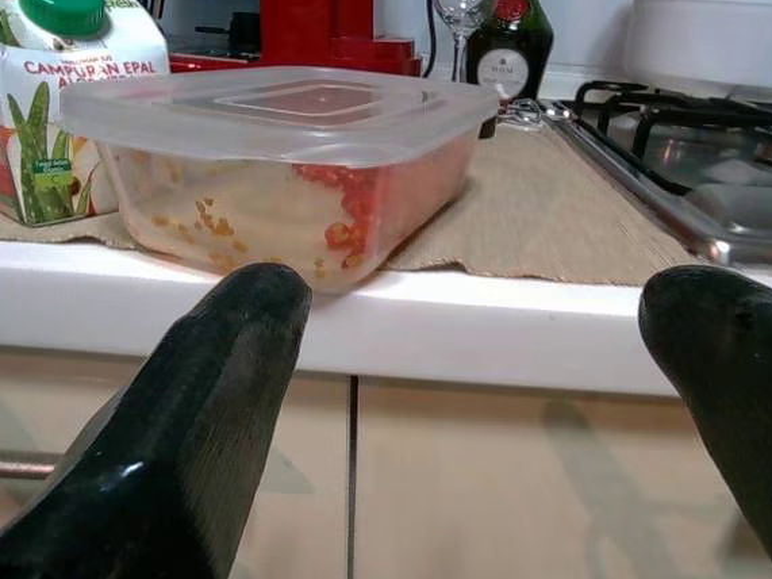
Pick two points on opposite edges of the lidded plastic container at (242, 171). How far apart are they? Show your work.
Real span ≈ 16.1 cm
Edge pixels: (101, 156), (457, 194)
Span in pixels = √((457 - 101)² + (194 - 156)²) = 358 px
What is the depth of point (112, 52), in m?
0.22
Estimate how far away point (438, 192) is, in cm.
25.7
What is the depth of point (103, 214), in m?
0.23
